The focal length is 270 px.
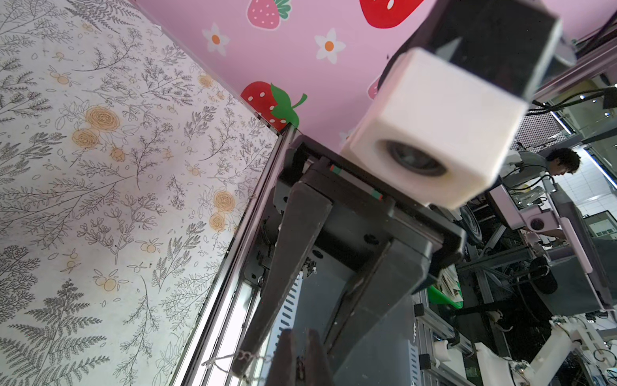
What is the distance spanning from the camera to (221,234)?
1.378 feet

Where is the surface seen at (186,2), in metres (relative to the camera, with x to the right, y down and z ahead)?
(-0.252, -0.368, 0.539)

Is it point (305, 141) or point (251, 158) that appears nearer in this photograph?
point (305, 141)

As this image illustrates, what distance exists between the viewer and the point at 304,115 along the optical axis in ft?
2.198

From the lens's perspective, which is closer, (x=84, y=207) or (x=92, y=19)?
(x=84, y=207)

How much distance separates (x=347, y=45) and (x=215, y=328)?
1.751 ft

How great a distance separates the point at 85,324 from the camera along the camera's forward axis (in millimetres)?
276

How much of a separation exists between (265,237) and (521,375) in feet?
2.574

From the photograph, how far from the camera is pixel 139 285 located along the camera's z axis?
0.322 meters

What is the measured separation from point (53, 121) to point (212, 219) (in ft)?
0.750

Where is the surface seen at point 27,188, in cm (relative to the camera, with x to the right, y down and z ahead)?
(-30.8, -0.6, 28.8)

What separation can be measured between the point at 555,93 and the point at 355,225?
59.8cm

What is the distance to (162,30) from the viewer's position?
57.7 cm

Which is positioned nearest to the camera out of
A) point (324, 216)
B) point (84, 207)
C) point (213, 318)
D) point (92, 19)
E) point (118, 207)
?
point (324, 216)

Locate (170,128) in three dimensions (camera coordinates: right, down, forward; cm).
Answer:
(-23.1, -10.1, 44.1)

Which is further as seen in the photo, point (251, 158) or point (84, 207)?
point (251, 158)

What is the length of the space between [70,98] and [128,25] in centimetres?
20.2

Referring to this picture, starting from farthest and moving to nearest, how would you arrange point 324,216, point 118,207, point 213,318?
1. point 213,318
2. point 118,207
3. point 324,216

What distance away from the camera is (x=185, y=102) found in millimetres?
487

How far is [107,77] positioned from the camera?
0.405 m

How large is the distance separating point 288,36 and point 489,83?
1.891 feet

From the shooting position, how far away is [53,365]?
9.85 inches

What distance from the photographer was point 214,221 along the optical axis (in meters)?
0.422
